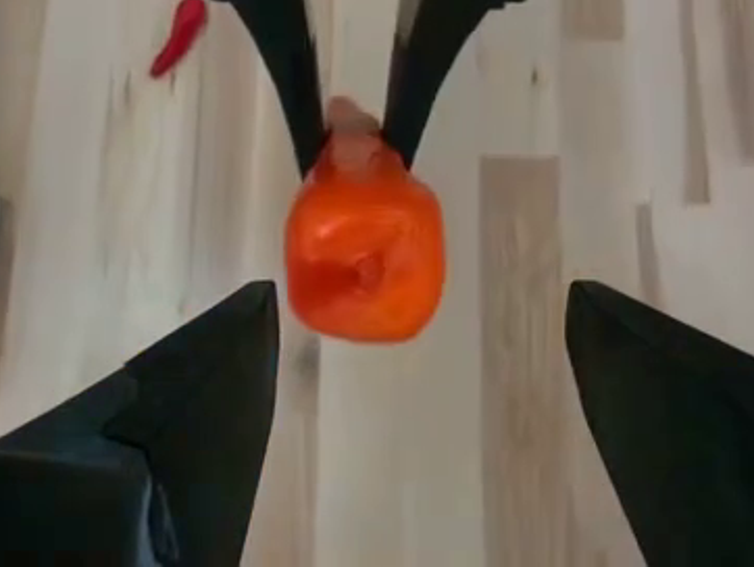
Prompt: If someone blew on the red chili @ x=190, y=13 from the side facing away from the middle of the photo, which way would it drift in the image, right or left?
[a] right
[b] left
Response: a

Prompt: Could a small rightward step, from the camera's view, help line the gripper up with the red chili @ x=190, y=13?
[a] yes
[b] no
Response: b

